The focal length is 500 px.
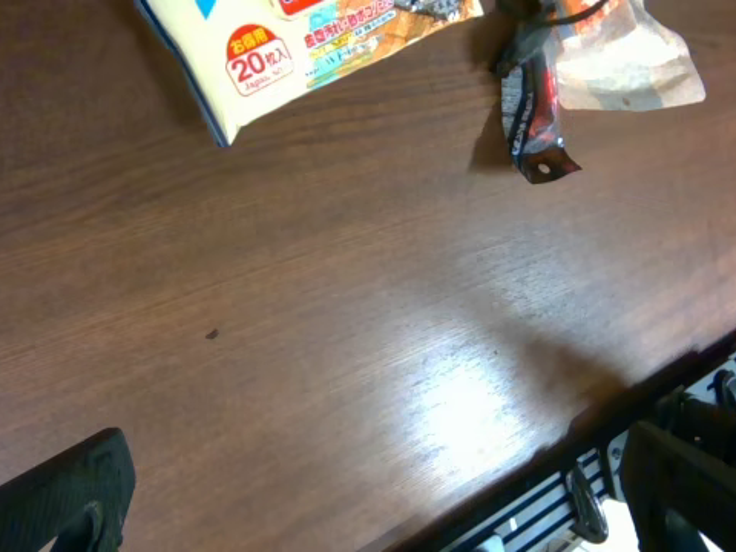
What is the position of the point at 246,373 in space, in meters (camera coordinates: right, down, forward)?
(-0.082, 0.066, 0.338)

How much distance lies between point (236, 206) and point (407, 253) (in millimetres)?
130

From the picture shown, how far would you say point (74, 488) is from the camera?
0.079 meters

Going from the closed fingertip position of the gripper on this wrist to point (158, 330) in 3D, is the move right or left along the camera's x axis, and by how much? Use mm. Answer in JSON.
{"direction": "left", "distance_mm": 132}

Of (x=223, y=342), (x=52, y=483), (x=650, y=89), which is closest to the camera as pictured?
(x=52, y=483)

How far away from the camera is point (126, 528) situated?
1.037ft

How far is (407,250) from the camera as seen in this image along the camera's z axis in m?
0.380

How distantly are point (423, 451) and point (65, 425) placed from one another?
0.254m

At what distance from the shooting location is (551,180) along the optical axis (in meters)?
0.399

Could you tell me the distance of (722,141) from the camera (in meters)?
0.525

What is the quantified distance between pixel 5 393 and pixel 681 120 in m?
0.608

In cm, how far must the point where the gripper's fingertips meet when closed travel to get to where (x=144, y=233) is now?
25.8

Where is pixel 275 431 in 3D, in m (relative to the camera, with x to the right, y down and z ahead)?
(-0.065, 0.109, 0.350)

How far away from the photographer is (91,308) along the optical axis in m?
0.297

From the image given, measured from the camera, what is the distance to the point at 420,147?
37.7cm

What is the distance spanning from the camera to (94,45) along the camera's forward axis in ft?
0.938

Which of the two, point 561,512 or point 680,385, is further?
point 680,385

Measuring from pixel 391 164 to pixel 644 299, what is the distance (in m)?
0.310

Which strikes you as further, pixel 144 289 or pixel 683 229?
pixel 683 229

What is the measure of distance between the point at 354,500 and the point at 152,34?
348mm

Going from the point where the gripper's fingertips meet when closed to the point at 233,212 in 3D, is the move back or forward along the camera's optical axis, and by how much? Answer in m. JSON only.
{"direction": "forward", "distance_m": 0.230}

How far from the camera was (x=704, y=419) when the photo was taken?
1.488 feet

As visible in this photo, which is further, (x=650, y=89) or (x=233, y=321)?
(x=650, y=89)

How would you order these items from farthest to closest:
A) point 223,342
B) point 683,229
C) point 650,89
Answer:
point 683,229, point 650,89, point 223,342

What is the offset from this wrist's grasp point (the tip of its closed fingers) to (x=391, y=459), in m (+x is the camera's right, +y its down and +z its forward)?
(0.017, 0.110, 0.295)

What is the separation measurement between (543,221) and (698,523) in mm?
384

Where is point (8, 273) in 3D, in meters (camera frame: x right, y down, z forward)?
(-0.200, -0.001, 0.279)
